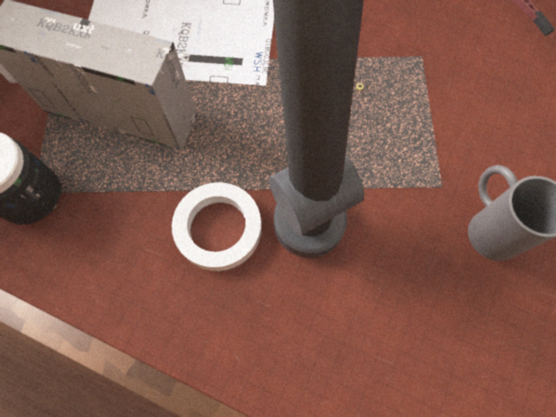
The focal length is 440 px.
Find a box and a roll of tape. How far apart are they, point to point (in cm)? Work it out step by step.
Box: at (97, 73), depth ~ 49.2 cm
Roll of tape: at (203, 200), depth ~ 57.5 cm
Difference in the image plane ~ 17.6 cm
Depth difference = 57.5 - 49.2 = 8.3 cm
Distance = sqrt(difference in the image plane**2 + depth difference**2) = sqrt(17.6**2 + 8.3**2) = 19.5 cm
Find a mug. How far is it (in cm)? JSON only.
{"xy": [501, 222], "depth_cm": 49.5}
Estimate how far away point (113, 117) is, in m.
0.591
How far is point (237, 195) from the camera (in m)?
0.573
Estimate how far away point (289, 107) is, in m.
0.323
